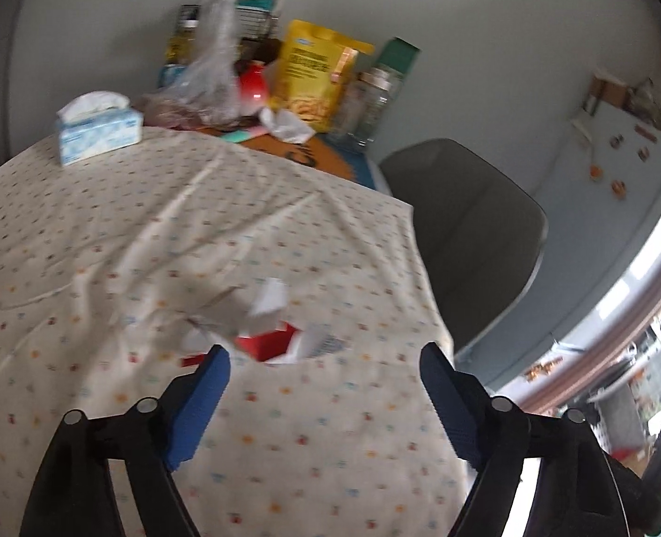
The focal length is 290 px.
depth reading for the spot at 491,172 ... 25.1 inches
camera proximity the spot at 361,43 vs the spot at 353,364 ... the spot at 353,364
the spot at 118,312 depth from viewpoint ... 6.7 inches
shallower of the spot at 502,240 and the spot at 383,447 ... the spot at 383,447
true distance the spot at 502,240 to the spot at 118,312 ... 27.4 inches
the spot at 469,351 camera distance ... 42.0 inches
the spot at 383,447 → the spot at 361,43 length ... 29.8 inches
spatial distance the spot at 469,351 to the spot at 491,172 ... 29.6 inches
